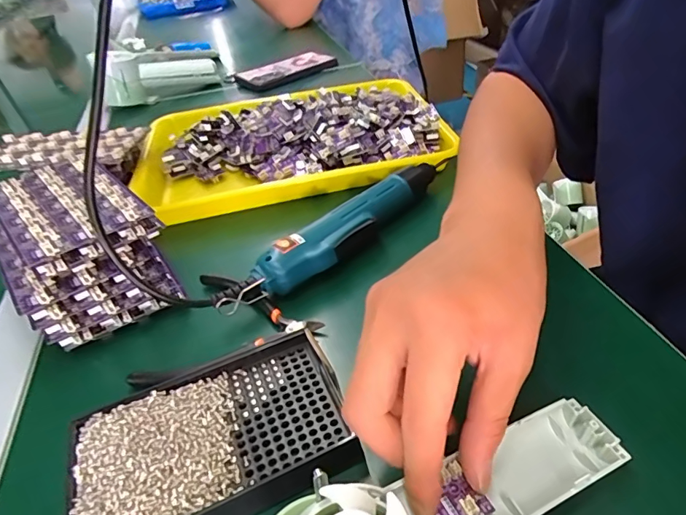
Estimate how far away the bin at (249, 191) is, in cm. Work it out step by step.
Edges: (129, 187), (446, 124)
Physical span ≈ 37.0 cm
Apparent span = √((446 - 129)² + (187 - 124)²) = 323 px
Focal length ≈ 450 px
Distance = focal length × physical span / apparent span = 450 × 37.0 / 323 = 51.5 cm
